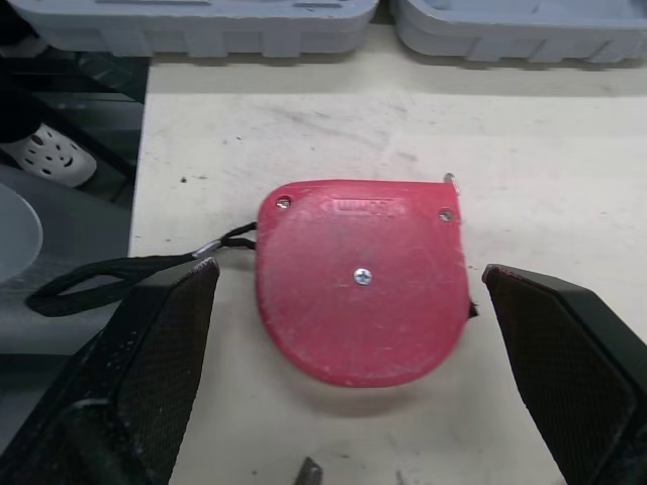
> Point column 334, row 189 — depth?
4.2 in from the camera.
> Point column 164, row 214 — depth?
4.6 in from the camera.
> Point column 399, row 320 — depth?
3.8 in from the camera.
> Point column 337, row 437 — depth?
3.9 in from the camera.
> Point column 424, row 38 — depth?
5.4 in from the camera.
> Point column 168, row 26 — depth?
4.8 in from the camera.
